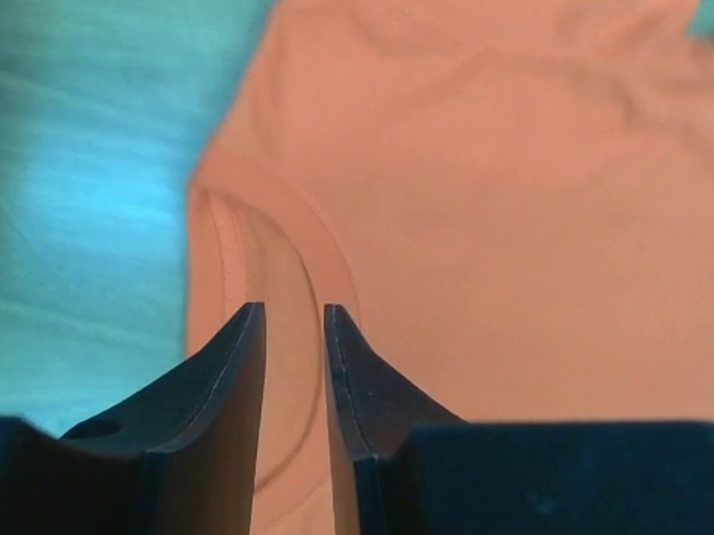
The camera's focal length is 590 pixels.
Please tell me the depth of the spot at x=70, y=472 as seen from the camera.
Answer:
1.6 inches
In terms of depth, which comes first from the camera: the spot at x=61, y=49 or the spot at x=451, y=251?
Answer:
the spot at x=61, y=49
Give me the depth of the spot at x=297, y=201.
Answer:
11.4 inches
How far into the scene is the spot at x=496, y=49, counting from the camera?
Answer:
11.8 inches
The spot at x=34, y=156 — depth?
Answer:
10.4 inches
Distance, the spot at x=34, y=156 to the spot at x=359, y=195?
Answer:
6.1 inches
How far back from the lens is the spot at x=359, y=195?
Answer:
11.6 inches
